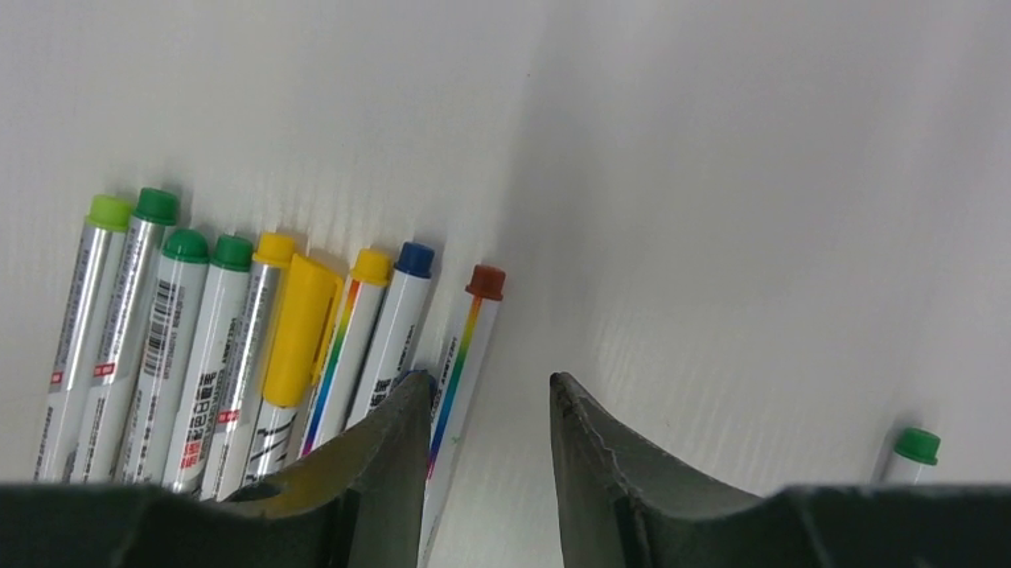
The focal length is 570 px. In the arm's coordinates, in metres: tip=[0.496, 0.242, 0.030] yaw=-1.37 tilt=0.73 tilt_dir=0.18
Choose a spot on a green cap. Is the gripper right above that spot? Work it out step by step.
Green cap: pixel (916, 443)
Where the gripper would land: (489, 367)
Gap right in the image ≈ 0.127 m
Gap up in the image ≈ -0.023 m
Image right, in the arm's axes = (cos(yaw), sin(yaw)) = (cos(-1.37), sin(-1.37)) = (0.199, -0.980)
Image up, in the arm's axes = (-sin(yaw), cos(yaw)) = (0.980, 0.199)
Move = gap right · image right + gap up · image up = 0.127 · (0.199, -0.980) + (-0.023) · (0.980, 0.199) = (0.003, -0.129) m
New position = tip + move = (0.496, 0.242) + (0.003, -0.129) = (0.499, 0.113) m
Distance to move = √(0.003² + (-0.129)²) = 0.129 m
Lined up (within 0.02 m)? 0.129 ≥ 0.02, so no
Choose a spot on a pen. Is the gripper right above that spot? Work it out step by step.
Pen: pixel (107, 221)
Where the gripper would land: (489, 367)
Gap right in the image ≈ -0.101 m
Gap up in the image ≈ 0.042 m
Image right, in the arm's axes = (cos(yaw), sin(yaw)) = (cos(-1.37), sin(-1.37)) = (0.199, -0.980)
Image up, in the arm's axes = (-sin(yaw), cos(yaw)) = (0.980, 0.199)
Move = gap right · image right + gap up · image up = -0.101 · (0.199, -0.980) + 0.042 · (0.980, 0.199) = (0.021, 0.107) m
New position = tip + move = (0.496, 0.242) + (0.021, 0.107) = (0.517, 0.349) m
Distance to move = √(0.021² + 0.107²) = 0.109 m
Lined up (within 0.02 m)? 0.109 ≥ 0.02, so no
